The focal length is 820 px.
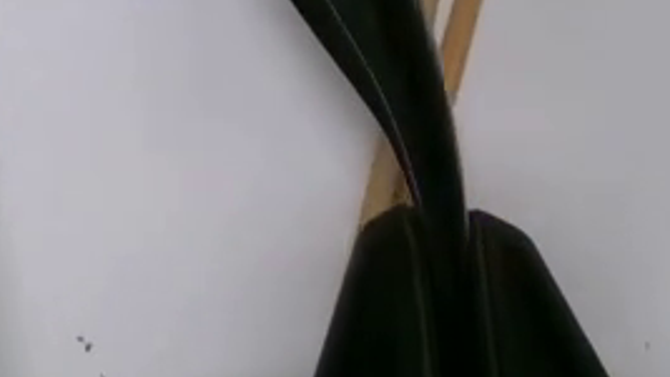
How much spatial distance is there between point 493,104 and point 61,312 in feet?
0.374

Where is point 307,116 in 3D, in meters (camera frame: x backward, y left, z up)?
(-0.199, 0.006, 0.017)

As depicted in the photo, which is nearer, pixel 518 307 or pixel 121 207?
pixel 518 307

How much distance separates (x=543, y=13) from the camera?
0.668 feet

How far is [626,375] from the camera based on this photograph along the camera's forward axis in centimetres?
19.7

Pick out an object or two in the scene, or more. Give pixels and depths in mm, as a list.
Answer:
- open drawer (84,187): 196 mm

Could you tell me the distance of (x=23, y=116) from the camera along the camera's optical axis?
0.196 metres

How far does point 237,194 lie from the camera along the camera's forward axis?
7.75 inches

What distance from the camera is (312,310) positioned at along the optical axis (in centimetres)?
19.6

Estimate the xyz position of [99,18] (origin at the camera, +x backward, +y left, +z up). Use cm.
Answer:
(-19.8, 5.4, 3.9)

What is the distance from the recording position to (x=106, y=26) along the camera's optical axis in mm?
198

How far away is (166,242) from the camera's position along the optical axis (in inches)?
7.69

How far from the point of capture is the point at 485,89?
7.93 inches

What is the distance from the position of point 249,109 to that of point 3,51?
0.057 metres

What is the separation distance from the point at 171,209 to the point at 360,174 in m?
0.045

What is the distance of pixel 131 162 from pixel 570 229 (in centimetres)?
10.7
